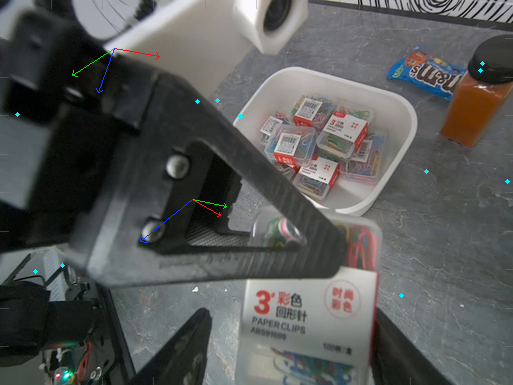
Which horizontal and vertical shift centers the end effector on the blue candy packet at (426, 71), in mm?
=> 195 right, 94 up
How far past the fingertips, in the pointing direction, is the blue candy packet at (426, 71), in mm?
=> 285
